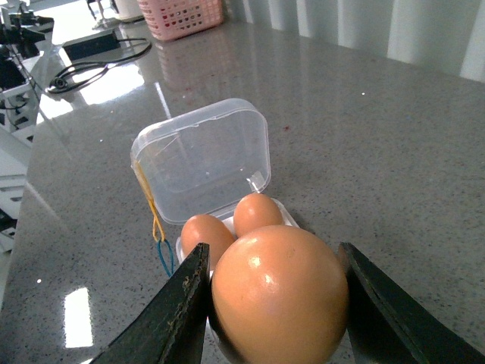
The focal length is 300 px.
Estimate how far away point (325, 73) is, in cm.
55.7
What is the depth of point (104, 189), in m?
0.405
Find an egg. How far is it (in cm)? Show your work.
Position in the image: (280, 290)
Edges: (212, 294), (348, 294)
Size in the image = 348 - 212 = 136 px
Real size ~ 3.7 cm
Depth = focal length * real size / size in the image = 300 * 3.7 / 136 = 8.2 cm
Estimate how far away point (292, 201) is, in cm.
31.9
